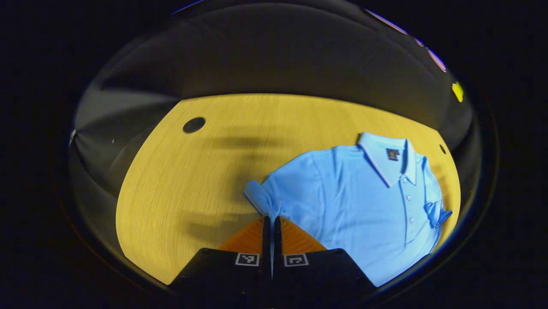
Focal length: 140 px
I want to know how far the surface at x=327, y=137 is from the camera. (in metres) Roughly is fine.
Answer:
approx. 0.22 metres
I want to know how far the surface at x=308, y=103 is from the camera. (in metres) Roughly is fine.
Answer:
approx. 0.28 metres
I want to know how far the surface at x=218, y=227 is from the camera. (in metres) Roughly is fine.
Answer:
approx. 0.14 metres
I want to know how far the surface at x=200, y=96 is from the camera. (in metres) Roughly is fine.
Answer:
approx. 0.31 metres
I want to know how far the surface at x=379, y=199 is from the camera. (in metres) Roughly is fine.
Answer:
approx. 0.15 metres
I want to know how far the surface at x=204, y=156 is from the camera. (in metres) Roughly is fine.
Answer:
approx. 0.20 metres
